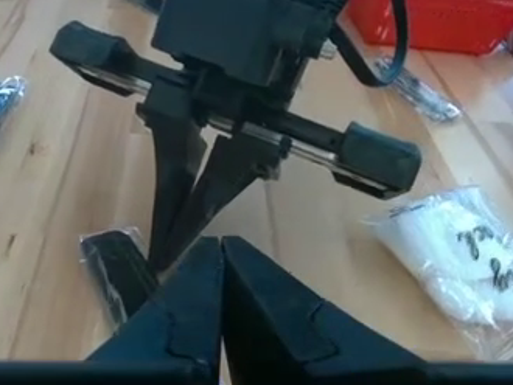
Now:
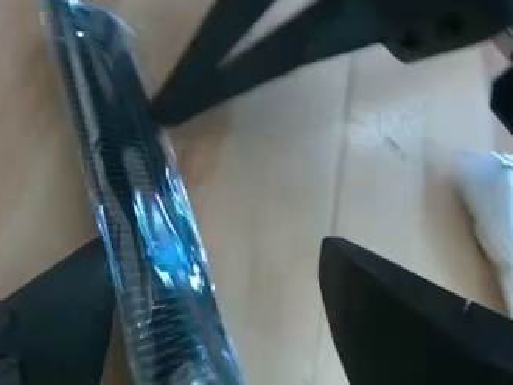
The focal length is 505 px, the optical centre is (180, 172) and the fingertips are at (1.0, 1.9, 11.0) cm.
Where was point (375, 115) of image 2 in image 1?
[294, 220]
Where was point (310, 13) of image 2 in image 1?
[202, 180]
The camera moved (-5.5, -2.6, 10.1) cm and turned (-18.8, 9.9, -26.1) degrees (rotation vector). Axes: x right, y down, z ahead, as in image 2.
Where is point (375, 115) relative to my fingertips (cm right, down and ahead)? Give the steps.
In image 1: (294, 220)
Lens distortion: small
Without the rotation = (294, 220) rotated by (18.8, -9.9, 26.1) degrees = (213, 84)
Parallax in x = 213 − 375 = -162 px
Pixels from centre = 213 − 180 = 33 px
Depth = (focal length × move right − pixels from centre × move ahead) ÷ parallax = (505 × (-5.5) − 33 × 10.1) ÷ (-162) = (-2777.5 − 333.3) ÷ (-162) = -3110.8 ÷ (-162) = 19.2 cm
Right of the camera = (x − centre x) × depth ÷ focal length = (375 − 180) × 19.2 ÷ 505 = 7.4 cm
Down from the camera = (y − centre y) × depth ÷ focal length = (115 − 172) × 19.2 ÷ 505 = -2.2 cm
Offset = (right, down, depth) − fingertips = (7.4, -2.2, 19.2) − (1.0, 1.9, 11.0) = (6.4, -4.1, 8.2) cm
If I closed now, would that point be between the fingertips? no
